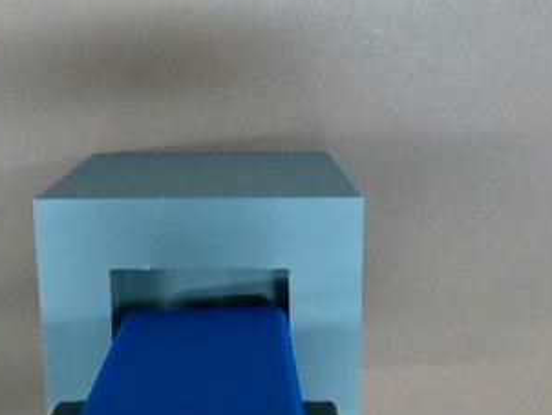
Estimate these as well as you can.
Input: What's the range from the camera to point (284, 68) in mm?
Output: approximately 262mm
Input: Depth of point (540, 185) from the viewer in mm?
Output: approximately 276mm
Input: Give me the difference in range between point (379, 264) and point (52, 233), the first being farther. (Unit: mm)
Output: approximately 89mm
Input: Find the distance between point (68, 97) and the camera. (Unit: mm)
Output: approximately 261mm
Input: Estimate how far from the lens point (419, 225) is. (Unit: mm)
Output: approximately 277mm
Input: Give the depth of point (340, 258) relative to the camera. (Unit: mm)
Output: approximately 196mm
